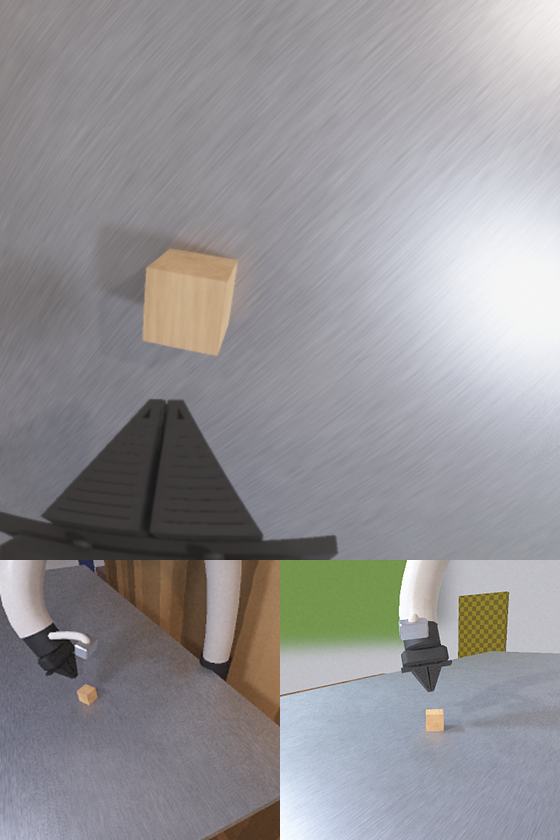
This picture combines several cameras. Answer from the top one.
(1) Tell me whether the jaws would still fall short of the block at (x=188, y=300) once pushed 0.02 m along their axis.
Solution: Yep.
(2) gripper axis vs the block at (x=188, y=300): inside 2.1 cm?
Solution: Yep.
